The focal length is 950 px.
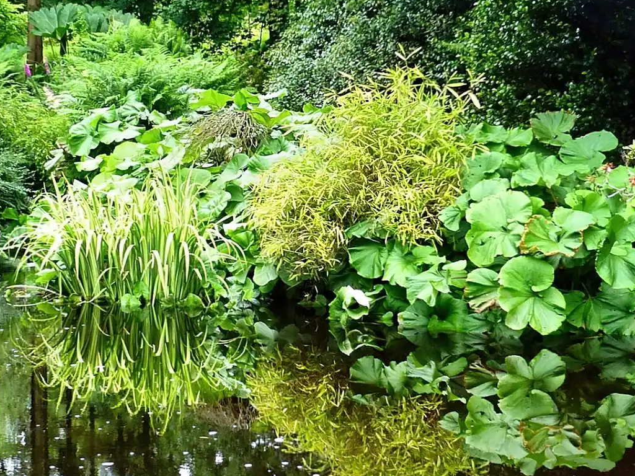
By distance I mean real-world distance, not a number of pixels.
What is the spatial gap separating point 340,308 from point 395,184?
2.63ft

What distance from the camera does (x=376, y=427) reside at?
379cm

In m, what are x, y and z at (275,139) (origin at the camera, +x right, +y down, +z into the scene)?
(-0.30, -0.71, 6.81)

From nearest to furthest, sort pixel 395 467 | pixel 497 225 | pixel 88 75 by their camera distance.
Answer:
1. pixel 395 467
2. pixel 497 225
3. pixel 88 75

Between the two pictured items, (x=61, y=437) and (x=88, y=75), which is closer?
(x=61, y=437)

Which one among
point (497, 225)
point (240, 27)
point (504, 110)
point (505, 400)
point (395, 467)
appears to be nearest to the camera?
point (395, 467)

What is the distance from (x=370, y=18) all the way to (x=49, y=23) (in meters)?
9.08

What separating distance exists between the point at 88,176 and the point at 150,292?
252cm

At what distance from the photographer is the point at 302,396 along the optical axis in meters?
4.28

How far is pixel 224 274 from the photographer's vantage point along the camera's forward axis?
6212mm

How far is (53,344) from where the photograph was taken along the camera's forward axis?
526 centimetres

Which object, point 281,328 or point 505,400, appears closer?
point 505,400

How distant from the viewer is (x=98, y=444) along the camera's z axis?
357cm

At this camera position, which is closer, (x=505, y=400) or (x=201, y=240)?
(x=505, y=400)

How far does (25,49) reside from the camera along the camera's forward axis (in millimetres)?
15921

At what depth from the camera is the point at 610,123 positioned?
7.90m

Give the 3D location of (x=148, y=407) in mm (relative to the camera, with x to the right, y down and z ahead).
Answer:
(-734, 736, 4106)

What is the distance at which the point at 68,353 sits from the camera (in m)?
5.04

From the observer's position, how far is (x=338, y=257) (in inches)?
221

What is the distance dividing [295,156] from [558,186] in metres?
1.55

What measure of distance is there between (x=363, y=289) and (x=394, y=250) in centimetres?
33

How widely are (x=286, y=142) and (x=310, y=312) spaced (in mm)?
1206

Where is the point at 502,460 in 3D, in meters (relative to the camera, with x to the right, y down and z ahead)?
(0.64, 0.77, 3.39)
